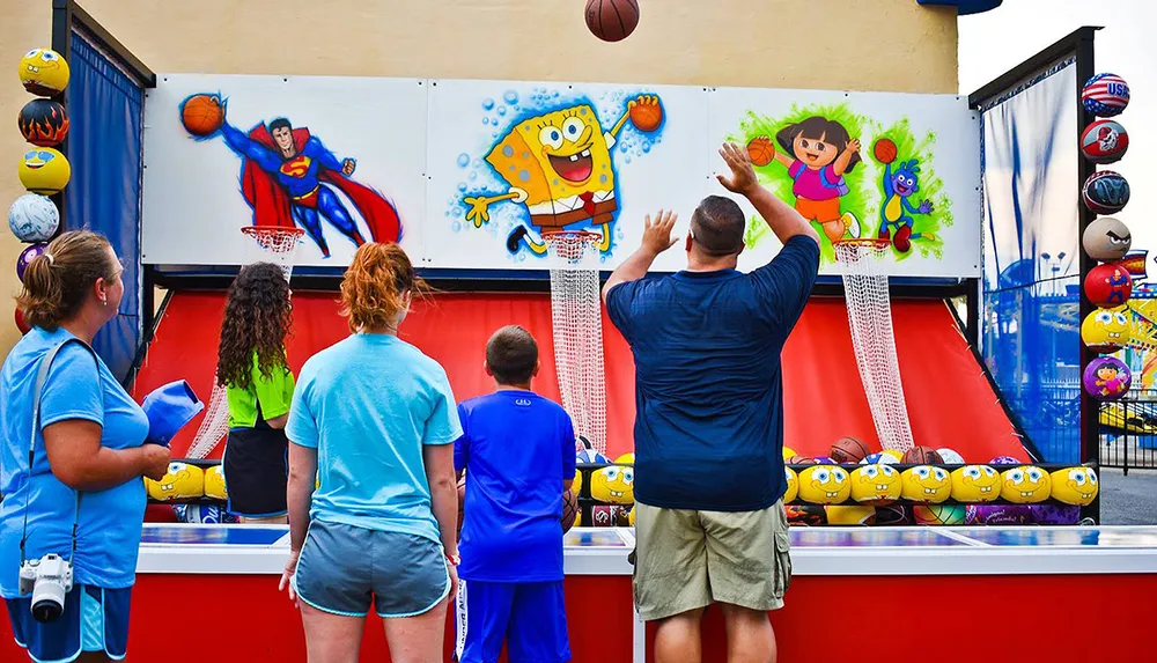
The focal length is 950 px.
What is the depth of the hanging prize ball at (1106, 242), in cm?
558.2
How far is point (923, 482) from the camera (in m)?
5.273
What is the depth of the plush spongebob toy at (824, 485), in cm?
515.6
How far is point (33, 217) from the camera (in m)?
5.074
